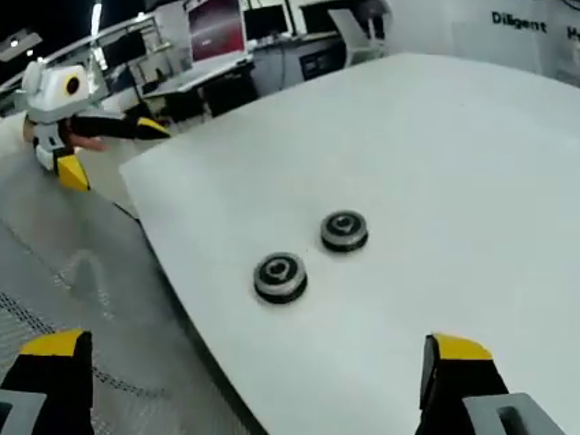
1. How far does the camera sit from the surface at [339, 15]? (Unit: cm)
Around 171.8 cm
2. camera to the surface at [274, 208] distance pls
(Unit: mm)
Around 336 mm
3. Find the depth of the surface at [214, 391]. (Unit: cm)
Around 19.3 cm
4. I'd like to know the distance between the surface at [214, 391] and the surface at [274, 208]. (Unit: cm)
Around 21.0 cm
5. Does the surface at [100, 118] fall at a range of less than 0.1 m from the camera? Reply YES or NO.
NO
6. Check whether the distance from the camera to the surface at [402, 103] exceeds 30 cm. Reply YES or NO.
YES
